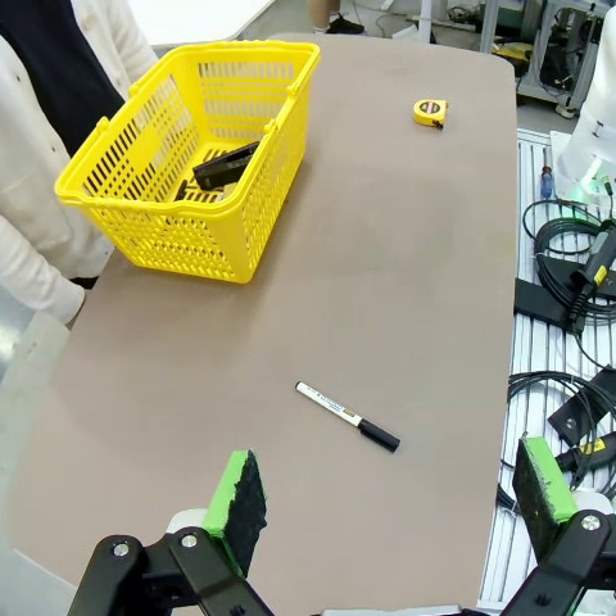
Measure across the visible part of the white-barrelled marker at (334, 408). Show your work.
Physical span: about 13.5 cm
Opposite edges: (297, 386), (397, 446)
Span in pixels = sqrt((397 - 297)^2 + (446 - 386)^2) = 117 px
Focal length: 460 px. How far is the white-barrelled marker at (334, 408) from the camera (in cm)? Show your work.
Depth = focal length * physical span / span in pixels = 460 * 13.5 / 117 = 53.1 cm
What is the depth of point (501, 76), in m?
0.90
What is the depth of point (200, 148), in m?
0.74
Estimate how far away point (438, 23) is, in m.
2.84
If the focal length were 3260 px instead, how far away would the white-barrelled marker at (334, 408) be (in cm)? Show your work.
Depth = focal length * physical span / span in pixels = 3260 * 13.5 / 117 = 376.2 cm
